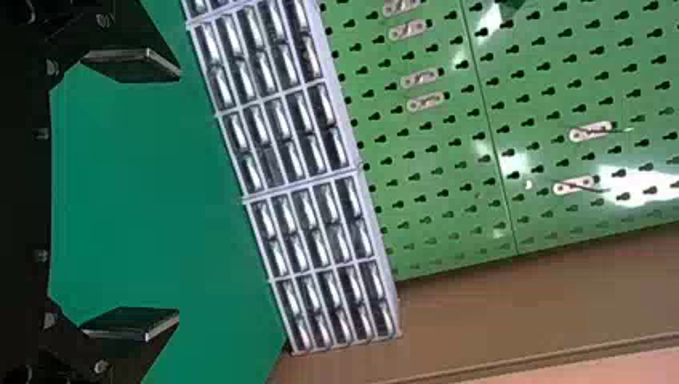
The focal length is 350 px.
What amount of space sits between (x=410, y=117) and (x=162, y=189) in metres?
0.498

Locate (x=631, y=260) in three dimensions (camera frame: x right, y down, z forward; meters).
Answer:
(0.563, 0.126, 0.662)

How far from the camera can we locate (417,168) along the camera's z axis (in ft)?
2.469

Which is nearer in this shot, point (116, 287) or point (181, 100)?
point (116, 287)

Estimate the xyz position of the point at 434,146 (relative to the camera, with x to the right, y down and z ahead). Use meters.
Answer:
(0.204, -0.106, 0.754)

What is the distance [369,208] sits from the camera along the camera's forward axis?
682 mm

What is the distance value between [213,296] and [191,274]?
0.056 metres

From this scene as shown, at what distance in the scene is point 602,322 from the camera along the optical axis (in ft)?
1.759

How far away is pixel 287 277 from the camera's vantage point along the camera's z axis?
0.671 metres

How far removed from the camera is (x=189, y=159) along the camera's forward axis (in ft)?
1.780

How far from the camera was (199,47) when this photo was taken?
61.7 cm

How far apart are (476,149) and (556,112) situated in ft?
0.556

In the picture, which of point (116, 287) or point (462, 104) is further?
point (462, 104)

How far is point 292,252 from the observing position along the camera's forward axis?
0.659 meters

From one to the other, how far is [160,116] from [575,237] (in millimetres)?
819

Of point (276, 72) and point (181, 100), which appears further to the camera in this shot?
point (276, 72)

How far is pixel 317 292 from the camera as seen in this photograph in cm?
66.7

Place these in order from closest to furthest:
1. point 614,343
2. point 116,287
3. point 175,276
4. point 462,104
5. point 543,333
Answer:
point 116,287 → point 175,276 → point 614,343 → point 543,333 → point 462,104

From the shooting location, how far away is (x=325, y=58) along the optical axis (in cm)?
65.2

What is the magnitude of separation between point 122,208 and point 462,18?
0.683 meters

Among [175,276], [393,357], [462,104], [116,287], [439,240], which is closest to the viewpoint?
[116,287]

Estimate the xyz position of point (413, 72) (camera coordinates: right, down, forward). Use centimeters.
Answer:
(15.2, -25.5, 71.9)

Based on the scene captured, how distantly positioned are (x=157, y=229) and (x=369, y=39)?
0.548 meters
